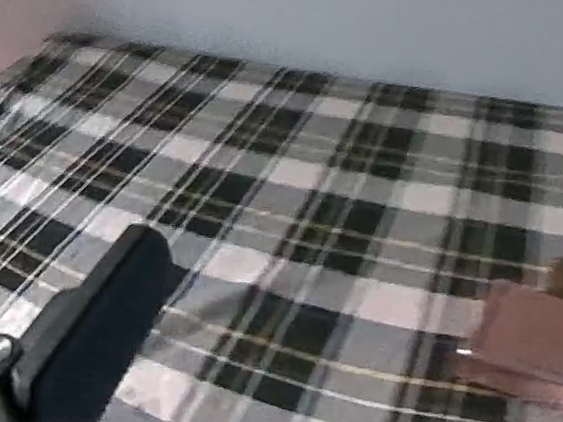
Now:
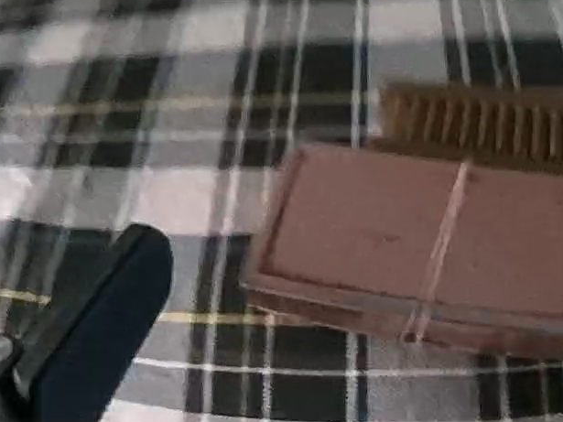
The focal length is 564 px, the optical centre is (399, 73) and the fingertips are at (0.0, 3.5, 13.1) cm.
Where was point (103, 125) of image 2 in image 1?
[335, 241]
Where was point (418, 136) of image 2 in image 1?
out of view
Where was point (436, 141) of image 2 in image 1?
out of view
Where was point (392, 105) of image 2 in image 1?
[558, 271]
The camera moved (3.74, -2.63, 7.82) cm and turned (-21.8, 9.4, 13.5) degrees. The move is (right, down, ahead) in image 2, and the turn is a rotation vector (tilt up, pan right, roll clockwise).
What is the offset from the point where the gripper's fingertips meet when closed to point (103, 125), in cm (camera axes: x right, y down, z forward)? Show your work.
Same point in image 1: (335, 241)
Lens distortion: too large to triangulate
Depth ≈ 16.8 cm
Right of the camera ≈ -9.8 cm
Down from the camera ≈ 1.7 cm
Offset = (right, down, depth) − fingertips = (-9.8, 1.7, 16.8) − (0.0, 3.5, 13.1) = (-9.8, -1.8, 3.7) cm
Between the fingers? no
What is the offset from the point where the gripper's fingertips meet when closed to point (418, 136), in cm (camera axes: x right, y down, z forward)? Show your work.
Same point in image 1: out of view, so can't triangulate
Depth ≈ 14.5 cm
Right of the camera = (x − centre x) × depth ÷ focal length = (418 − 399) × 14.5 ÷ 564 = 0.5 cm
Down from the camera = (y − centre y) × depth ÷ focal length = (136 − 73) × 14.5 ÷ 564 = 1.6 cm
Offset = (right, down, depth) − fingertips = (0.5, 1.6, 14.5) − (0.0, 3.5, 13.1) = (0.5, -1.9, 1.4) cm
Between the fingers? no
